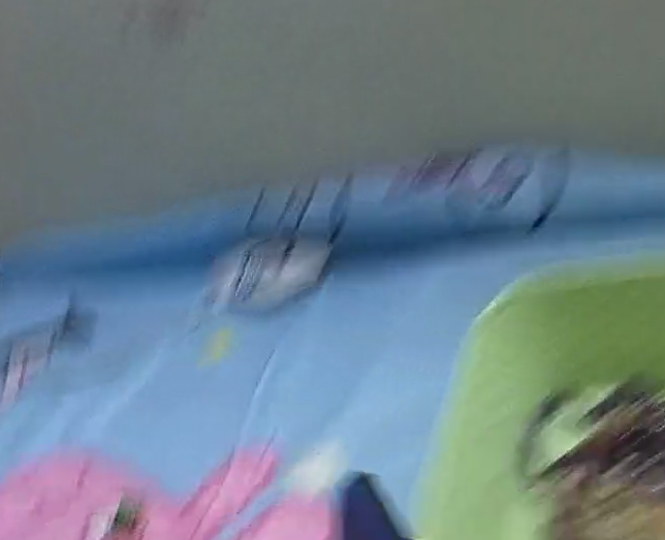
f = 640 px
Along the camera's viewing axis, pixel (x=280, y=92) is 44 centimeters out.
Of pixel (x=583, y=141) and pixel (x=27, y=283), the one with the larger depth is pixel (x=27, y=283).
The estimated depth of pixel (x=6, y=334) from the camera is 56 centimeters.
The depth of pixel (x=260, y=412) is 33 centimeters.
Along the camera's viewing axis, pixel (x=405, y=184) is 42 centimeters out.
